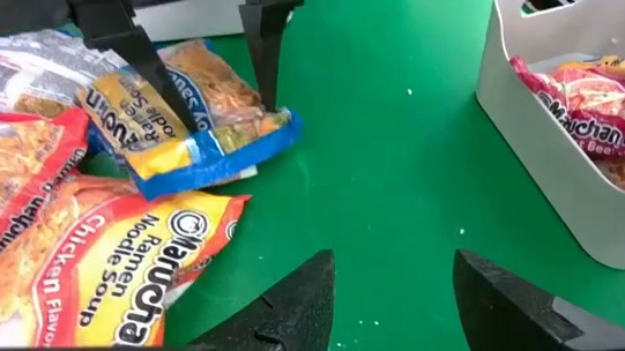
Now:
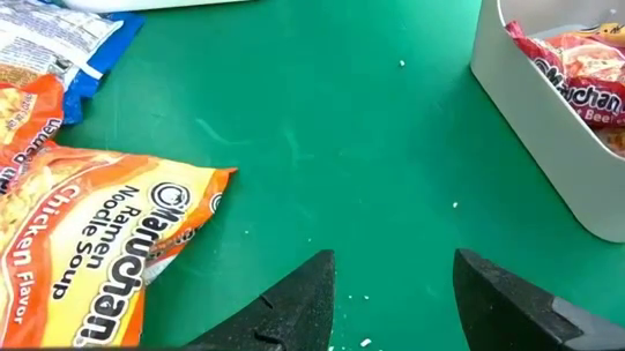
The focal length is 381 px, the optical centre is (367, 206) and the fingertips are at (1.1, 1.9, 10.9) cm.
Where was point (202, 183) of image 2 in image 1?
[219, 210]
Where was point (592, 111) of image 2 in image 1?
[594, 143]
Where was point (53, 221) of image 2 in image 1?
[80, 250]
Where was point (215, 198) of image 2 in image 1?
[231, 225]
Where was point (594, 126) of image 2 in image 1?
[596, 157]
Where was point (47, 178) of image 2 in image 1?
[74, 208]
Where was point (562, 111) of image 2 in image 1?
[564, 141]
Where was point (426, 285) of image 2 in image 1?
[434, 313]
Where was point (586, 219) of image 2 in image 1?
[589, 246]
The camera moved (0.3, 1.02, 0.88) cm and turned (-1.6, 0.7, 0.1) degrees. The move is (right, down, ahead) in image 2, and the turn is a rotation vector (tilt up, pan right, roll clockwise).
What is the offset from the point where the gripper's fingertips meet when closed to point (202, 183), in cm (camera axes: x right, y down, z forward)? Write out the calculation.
In image 1: (219, 210)
Lens distortion: small
Corrected for the turn = (219, 210) rotated by (1.6, -0.7, -0.1) degrees = (214, 200)
Disparity in y = 200 - 183 = 17 px
Pixels from centre = 200 - 206 = -6 px
Depth = (focal length * move down - pixels from centre * move ahead) / disparity = (381 * 1.02 - (-6) * 0.88) / 17 = (388.62 - (-5.28)) / 17 = 393.9 / 17 = 23.2 cm
Right of the camera = (x - centre x) * depth / focal length = (202 - 367) * 23.2 / 381 = -10.0 cm
Down from the camera = (y - centre y) * depth / focal length = (183 - 206) * 23.2 / 381 = -1.4 cm
From the fingertips = (right, down, depth) - fingertips = (-10.0, -1.4, 23.2) - (1.1, 1.9, 10.9) = (-11.1, -3.3, 12.3) cm
Between the fingers? no
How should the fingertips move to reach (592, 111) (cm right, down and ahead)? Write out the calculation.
In image 1: (594, 143)
Lens distortion: small
Corrected for the turn = (594, 143) rotated by (1.6, -0.7, -0.1) degrees = (589, 132)
Disparity in y = 132 - 111 = 21 px
Pixels from centre = 132 - 206 = -74 px
Depth = (focal length * move down - pixels from centre * move ahead) / disparity = (381 * 1.02 - (-74) * 0.88) / 21 = (388.62 - (-65.12)) / 21 = 453.74 / 21 = 21.6 cm
Right of the camera ≈ 12.9 cm
Down from the camera ≈ -5.5 cm
From the fingertips = (right, down, depth) - fingertips = (12.9, -5.5, 21.6) - (1.1, 1.9, 10.9) = (11.8, -7.4, 10.7) cm
Between the fingers? no
